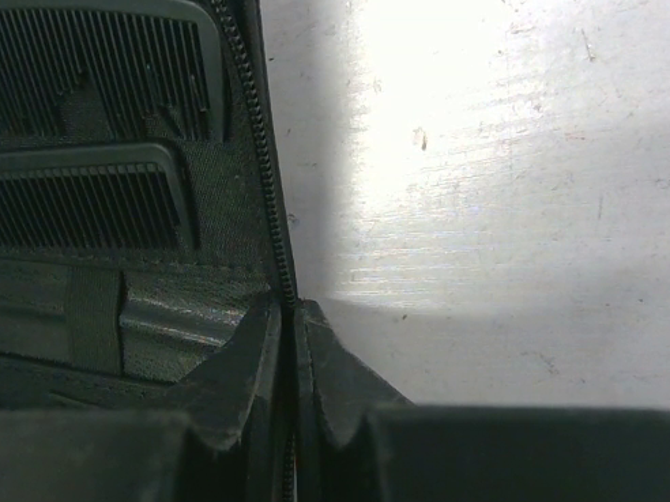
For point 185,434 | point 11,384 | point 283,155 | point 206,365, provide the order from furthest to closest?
1. point 11,384
2. point 283,155
3. point 206,365
4. point 185,434

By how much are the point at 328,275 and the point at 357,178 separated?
25 mm

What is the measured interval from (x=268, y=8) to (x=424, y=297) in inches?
3.16

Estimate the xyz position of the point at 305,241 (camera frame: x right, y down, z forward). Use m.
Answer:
(-0.008, -0.002, 0.150)

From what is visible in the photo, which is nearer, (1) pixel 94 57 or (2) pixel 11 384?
(1) pixel 94 57

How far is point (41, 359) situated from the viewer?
16.9 cm

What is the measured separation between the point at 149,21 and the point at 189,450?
0.112 metres

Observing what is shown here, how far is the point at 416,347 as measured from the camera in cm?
14.5

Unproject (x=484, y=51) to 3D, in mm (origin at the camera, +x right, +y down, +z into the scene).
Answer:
(33, -44, 131)

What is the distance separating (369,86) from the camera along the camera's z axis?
140 millimetres

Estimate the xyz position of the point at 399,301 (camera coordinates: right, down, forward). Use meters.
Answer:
(0.015, 0.012, 0.145)

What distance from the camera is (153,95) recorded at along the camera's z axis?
135 mm

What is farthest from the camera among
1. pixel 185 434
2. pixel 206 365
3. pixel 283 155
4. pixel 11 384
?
pixel 11 384

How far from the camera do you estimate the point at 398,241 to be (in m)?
0.143

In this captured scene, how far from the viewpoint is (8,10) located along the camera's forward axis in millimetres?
130

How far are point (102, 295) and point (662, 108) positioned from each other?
14.1cm

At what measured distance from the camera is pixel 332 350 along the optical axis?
0.106m

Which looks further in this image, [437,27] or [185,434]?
[437,27]

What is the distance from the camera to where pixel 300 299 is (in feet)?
0.476

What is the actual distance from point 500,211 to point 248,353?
0.067 metres

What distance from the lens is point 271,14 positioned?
0.473ft

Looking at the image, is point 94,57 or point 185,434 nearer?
point 185,434

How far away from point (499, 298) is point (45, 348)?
0.415ft
